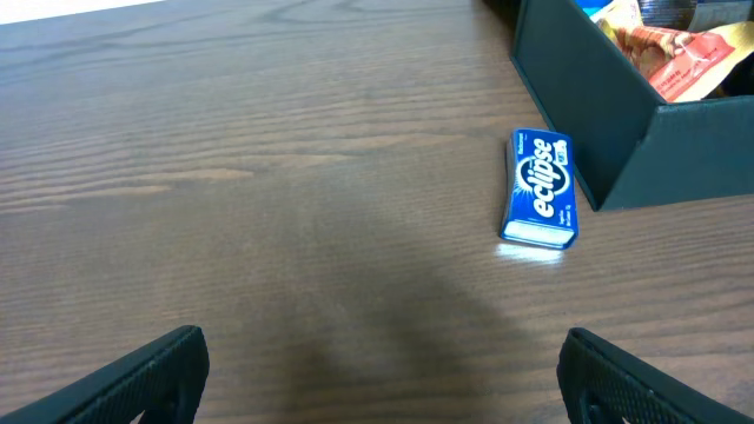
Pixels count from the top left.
The small blue packet located at [540, 222] width? Round it.
0.04 m
How far into the scene is the small blue packet located at [540, 222], counting from the camera?
Options: 0.11 m | 0.06 m | 0.21 m | 0.03 m
0.21 m
